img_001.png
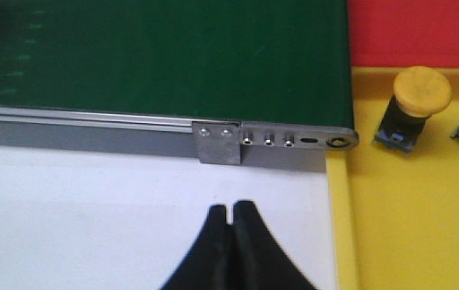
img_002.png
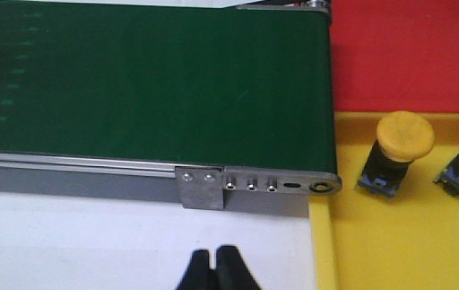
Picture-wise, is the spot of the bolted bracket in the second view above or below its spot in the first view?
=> Below.
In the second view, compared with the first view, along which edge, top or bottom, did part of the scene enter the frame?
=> Top.
